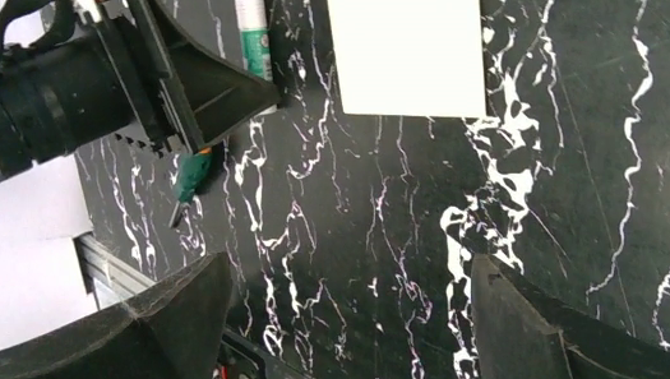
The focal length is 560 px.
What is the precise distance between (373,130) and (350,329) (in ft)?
0.57

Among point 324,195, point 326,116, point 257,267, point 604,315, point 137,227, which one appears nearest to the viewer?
point 604,315

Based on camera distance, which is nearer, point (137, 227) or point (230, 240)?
point (230, 240)

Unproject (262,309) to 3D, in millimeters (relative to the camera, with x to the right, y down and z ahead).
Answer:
(-69, 115, 535)

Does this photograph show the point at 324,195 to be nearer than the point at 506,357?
No

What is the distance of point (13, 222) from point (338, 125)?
56.6 centimetres

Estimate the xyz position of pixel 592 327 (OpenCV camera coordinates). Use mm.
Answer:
(43, 23, 88)

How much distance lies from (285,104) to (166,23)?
0.383 ft

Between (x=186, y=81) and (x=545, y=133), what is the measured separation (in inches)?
8.27

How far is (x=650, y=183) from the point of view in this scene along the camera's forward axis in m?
0.25

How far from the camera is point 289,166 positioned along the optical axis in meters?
0.44

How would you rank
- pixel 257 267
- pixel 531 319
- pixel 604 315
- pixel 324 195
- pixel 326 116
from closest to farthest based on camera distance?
1. pixel 531 319
2. pixel 604 315
3. pixel 326 116
4. pixel 324 195
5. pixel 257 267

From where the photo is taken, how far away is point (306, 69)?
15.38 inches

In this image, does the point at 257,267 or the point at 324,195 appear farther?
the point at 257,267

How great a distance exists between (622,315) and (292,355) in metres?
0.32

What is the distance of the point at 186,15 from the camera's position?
0.47 meters

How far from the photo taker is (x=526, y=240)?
0.31m

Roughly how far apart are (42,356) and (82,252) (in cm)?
82.2

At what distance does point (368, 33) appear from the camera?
0.34m

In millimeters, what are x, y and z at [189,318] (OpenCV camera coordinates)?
(-31, 27, 119)

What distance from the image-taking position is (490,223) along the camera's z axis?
322 mm

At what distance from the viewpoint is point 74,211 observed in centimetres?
80.4

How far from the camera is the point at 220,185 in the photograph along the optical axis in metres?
0.52
